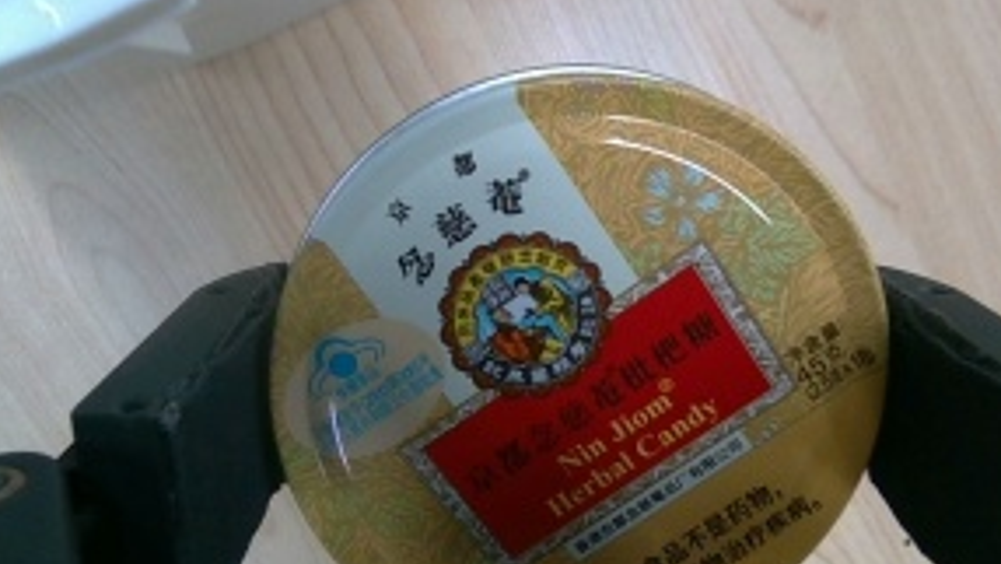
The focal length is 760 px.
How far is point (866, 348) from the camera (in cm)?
8.1
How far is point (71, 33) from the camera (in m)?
0.094
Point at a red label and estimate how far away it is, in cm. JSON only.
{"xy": [607, 436], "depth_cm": 8.0}
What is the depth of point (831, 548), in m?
0.267
